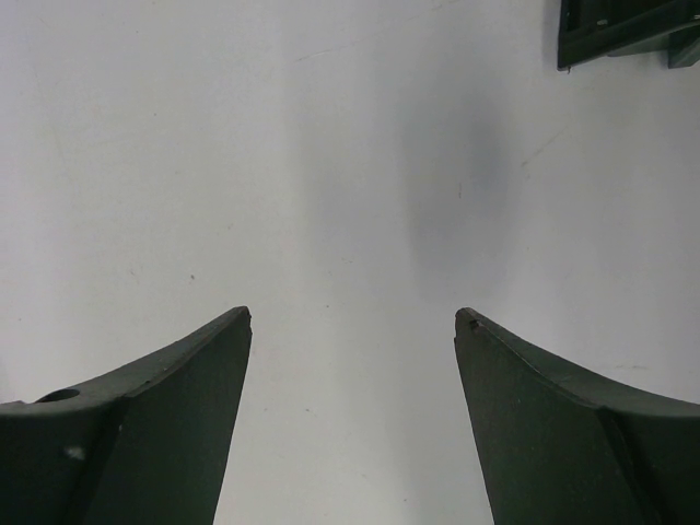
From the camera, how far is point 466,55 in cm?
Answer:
approximately 25.0 cm
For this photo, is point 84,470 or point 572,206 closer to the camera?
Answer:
point 84,470
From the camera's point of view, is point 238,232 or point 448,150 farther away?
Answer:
point 238,232
